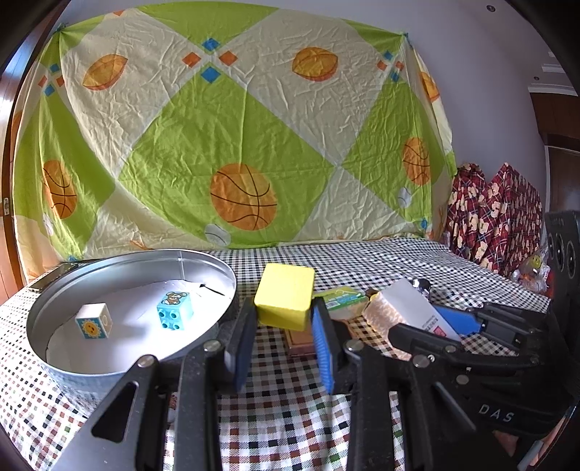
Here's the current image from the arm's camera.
If a robot wrongly reported which side of the light blue cube @ column 176, row 309 the yellow block @ column 282, row 298 is on, what did it report, left or right?
(A) right
(B) left
B
If the yellow block @ column 282, row 298 were pushed straight toward the light blue cube @ column 176, row 309, which way would it move from the camera's view, right or left?
(A) left
(B) right
A
Relative to the light blue cube @ column 176, row 309, does the yellow block @ column 282, row 298 belong to the background or the foreground of the shot?
(A) the background
(B) the foreground
B
